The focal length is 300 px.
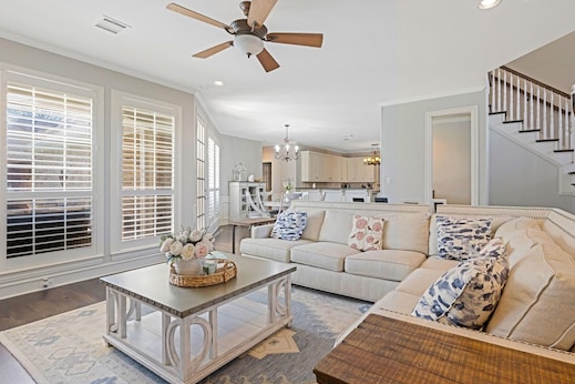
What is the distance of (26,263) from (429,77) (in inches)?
206

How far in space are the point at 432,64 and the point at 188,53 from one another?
2917mm

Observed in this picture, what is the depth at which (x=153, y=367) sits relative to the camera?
191cm

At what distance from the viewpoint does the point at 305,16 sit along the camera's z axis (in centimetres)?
255

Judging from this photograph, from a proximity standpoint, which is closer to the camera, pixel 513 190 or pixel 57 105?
pixel 57 105

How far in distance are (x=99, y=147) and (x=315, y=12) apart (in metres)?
3.04

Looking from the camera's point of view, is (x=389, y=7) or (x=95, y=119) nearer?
(x=389, y=7)

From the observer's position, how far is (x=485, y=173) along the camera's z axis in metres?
4.21

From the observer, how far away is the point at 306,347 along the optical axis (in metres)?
2.16

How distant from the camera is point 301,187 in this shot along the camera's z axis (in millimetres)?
10736

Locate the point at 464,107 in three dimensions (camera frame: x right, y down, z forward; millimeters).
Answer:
(2739, -1306, 4344)

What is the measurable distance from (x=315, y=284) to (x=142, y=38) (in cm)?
308

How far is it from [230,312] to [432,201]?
3811 millimetres

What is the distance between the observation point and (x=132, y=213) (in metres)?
4.24

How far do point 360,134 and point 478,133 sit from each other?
4.32 metres

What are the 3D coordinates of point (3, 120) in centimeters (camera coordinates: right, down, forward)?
(-278, -72, 321)

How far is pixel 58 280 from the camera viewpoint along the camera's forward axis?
11.8ft

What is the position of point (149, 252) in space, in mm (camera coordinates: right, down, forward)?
(-1906, 834, 4428)

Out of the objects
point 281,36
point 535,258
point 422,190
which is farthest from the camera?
point 422,190

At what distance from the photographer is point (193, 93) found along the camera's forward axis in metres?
4.89

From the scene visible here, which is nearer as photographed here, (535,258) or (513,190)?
(535,258)

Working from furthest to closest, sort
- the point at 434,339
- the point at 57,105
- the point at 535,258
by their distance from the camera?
1. the point at 57,105
2. the point at 535,258
3. the point at 434,339

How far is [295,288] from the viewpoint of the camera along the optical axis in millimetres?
3352
